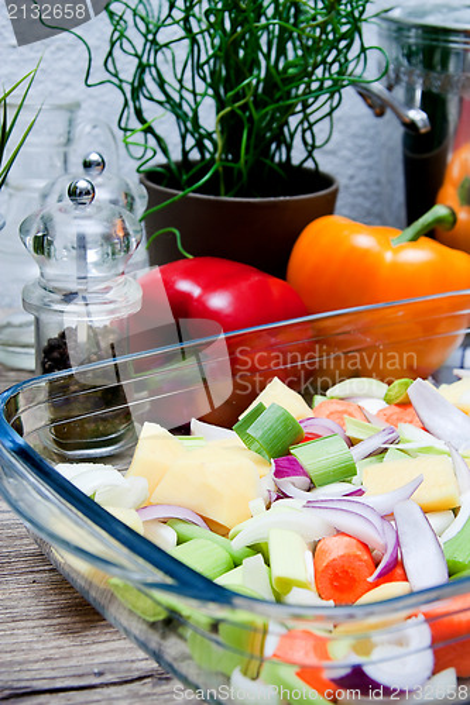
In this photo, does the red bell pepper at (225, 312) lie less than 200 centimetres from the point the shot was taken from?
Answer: Yes.
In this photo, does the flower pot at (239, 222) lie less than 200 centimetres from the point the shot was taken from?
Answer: Yes.
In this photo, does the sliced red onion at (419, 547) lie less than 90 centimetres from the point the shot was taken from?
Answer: Yes.
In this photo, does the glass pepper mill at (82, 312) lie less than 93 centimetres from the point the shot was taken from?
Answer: Yes.
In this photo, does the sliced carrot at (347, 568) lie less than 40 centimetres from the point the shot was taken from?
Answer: No.
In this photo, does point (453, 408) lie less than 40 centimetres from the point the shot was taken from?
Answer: No.
